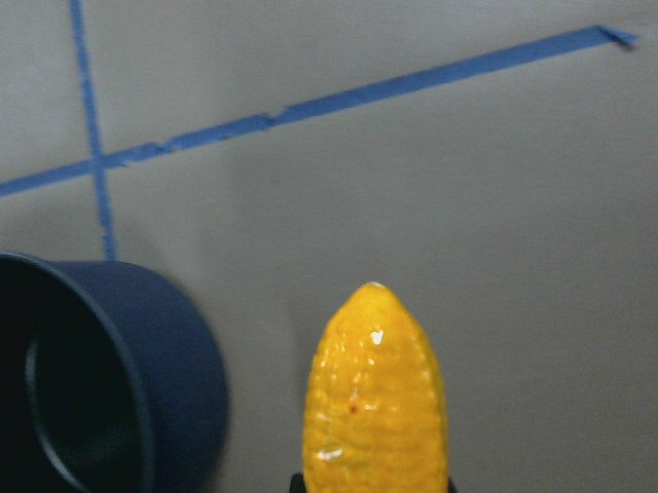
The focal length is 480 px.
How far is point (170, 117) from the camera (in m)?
0.307
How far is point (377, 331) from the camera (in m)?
0.114
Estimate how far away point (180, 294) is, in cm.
29.6
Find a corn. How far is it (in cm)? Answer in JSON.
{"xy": [377, 396], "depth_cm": 10.7}
